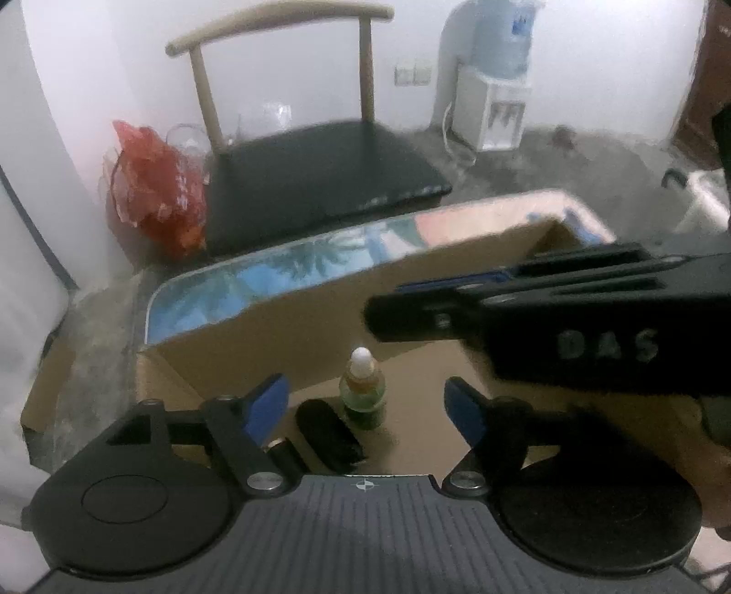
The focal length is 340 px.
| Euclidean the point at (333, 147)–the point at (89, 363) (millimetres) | 929 |
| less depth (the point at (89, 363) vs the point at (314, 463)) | point at (314, 463) |
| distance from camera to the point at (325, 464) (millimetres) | 235 |
